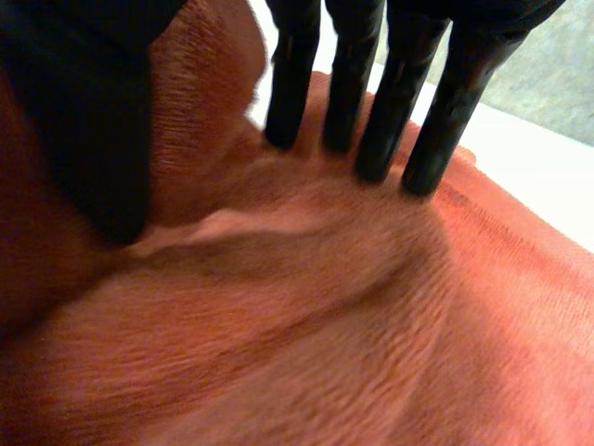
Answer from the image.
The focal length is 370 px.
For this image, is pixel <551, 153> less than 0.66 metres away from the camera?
Yes.
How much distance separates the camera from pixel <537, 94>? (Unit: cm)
Approximately 53.1 centimetres.
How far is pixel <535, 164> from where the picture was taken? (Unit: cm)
Approximately 34.9 centimetres.
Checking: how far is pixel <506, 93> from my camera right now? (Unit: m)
Approximately 0.568 metres.
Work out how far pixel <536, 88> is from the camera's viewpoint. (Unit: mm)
Approximately 531 millimetres.
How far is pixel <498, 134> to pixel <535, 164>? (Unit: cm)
Approximately 9.3 centimetres.
